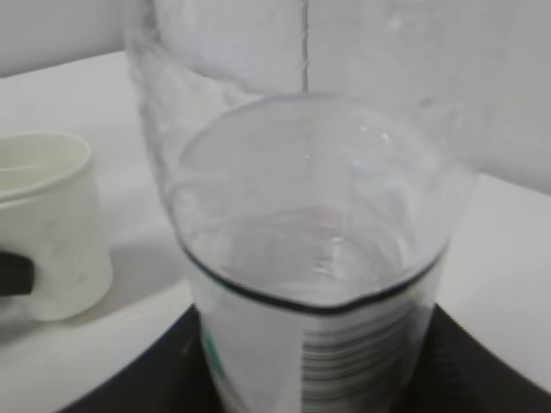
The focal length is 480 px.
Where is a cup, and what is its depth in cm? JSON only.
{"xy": [43, 223], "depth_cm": 25.1}
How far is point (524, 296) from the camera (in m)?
0.287
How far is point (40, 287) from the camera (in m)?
0.267
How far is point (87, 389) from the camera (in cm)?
24.6
